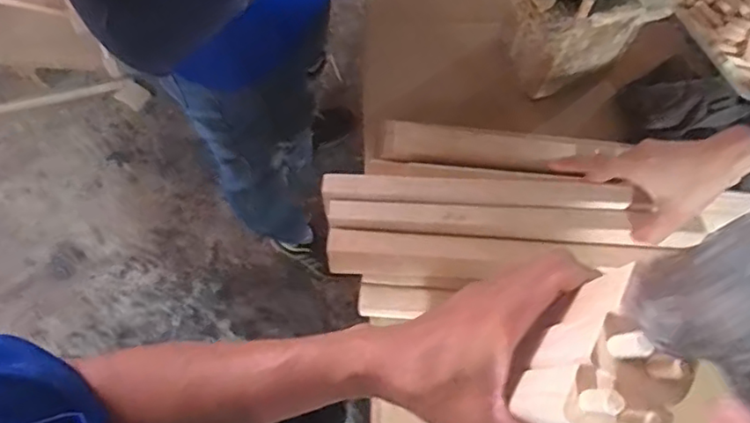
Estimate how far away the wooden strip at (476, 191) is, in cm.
61.5
